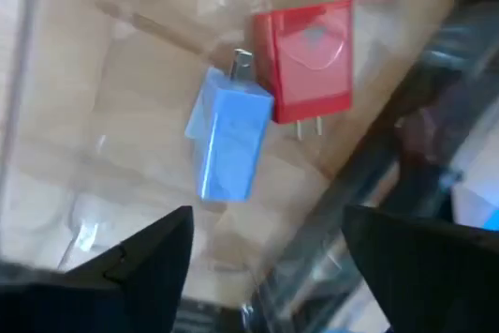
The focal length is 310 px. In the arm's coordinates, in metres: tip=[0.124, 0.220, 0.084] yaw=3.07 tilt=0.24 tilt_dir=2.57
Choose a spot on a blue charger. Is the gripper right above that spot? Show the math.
Blue charger: pixel (230, 116)
Where the gripper would land: (245, 163)
Error right in the picture: about -0.007 m
Error up in the picture: about 0.025 m
Picture right, in the arm's axes = (cos(yaw), sin(yaw)) = (cos(3.07), sin(3.07)) = (-0.997, 0.072)
Picture up, in the arm's axes = (-sin(yaw), cos(yaw)) = (-0.072, -0.997)
Move = error right * picture right + error up * picture up = -0.007 * (-0.997, 0.072) + 0.025 * (-0.072, -0.997) = (0.005, -0.025) m
Target = tip + move = (0.124, 0.220) + (0.005, -0.025) = (0.129, 0.195) m
Length of the move = sqrt(0.005^2 + (-0.025)^2) = 0.025 m
Lined up (within 0.02 m)? 0.025 >= 0.02, so no
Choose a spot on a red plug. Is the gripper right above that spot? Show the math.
Red plug: pixel (303, 36)
Where the gripper would land: (245, 163)
Error right in the picture: about 0.035 m
Error up in the picture: about 0.057 m
Picture right, in the arm's axes = (cos(yaw), sin(yaw)) = (cos(3.07), sin(3.07)) = (-0.997, 0.072)
Picture up, in the arm's axes = (-sin(yaw), cos(yaw)) = (-0.072, -0.997)
Move = error right * picture right + error up * picture up = 0.035 * (-0.997, 0.072) + 0.057 * (-0.072, -0.997) = (-0.039, -0.054) m
Target = tip + move = (0.124, 0.220) + (-0.039, -0.054) = (0.085, 0.166) m
Length of the move = sqrt((-0.039)^2 + (-0.054)^2) = 0.067 m
Lined up (within 0.02 m)? 0.067 >= 0.02, so no
